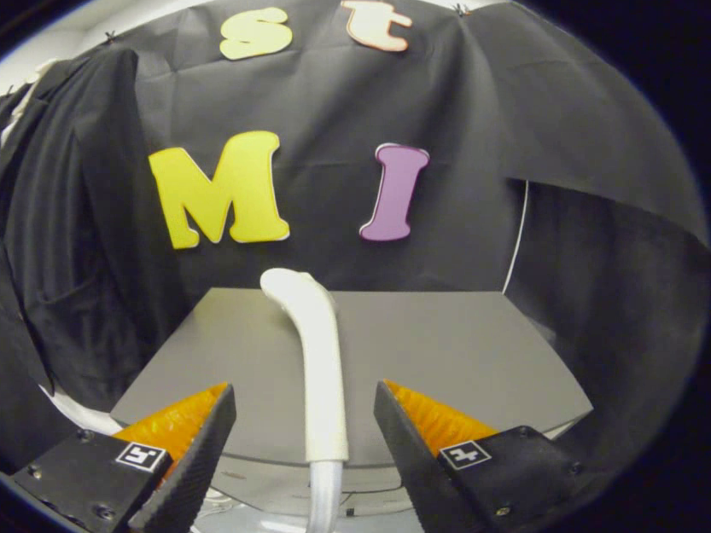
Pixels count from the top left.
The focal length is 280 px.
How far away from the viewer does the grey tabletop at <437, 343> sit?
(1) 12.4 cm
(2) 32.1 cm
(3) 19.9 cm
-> (2)
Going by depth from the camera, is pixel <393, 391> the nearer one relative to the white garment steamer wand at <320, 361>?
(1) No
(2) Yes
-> (2)
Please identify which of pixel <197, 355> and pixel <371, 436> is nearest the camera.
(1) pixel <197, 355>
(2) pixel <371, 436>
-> (2)
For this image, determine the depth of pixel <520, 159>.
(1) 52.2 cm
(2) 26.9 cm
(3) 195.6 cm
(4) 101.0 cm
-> (1)
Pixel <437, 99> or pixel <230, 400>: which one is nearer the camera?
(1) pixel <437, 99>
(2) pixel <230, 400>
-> (2)
